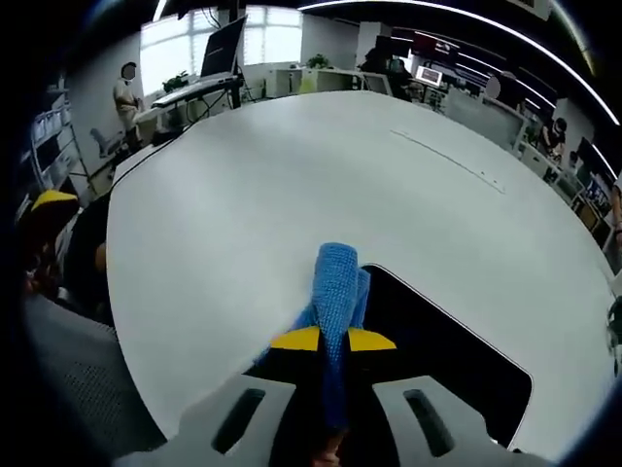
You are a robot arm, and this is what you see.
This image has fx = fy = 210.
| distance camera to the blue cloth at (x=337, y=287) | 11.1 cm |
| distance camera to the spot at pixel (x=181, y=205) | 21.0 cm |
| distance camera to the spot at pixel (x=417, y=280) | 16.2 cm |
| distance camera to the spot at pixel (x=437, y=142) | 41.9 cm |
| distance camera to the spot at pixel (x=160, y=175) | 26.1 cm |
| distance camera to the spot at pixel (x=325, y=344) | 9.3 cm |
